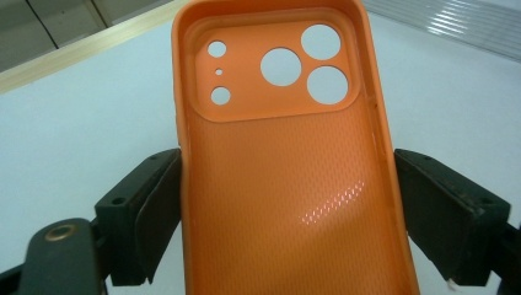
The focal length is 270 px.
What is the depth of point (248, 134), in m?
0.093
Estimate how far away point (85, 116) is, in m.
0.250
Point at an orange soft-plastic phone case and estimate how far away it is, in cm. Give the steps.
Pixel: (294, 225)
Endpoints: (182, 154), (390, 142)
Apparent span = sqrt((390 - 182)^2 + (154 - 142)^2) = 208 px
Actual span ≈ 6.8 cm
Depth = focal length * actual span / apparent span = 270 * 6.8 / 208 = 8.8 cm
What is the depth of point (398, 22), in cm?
30.1
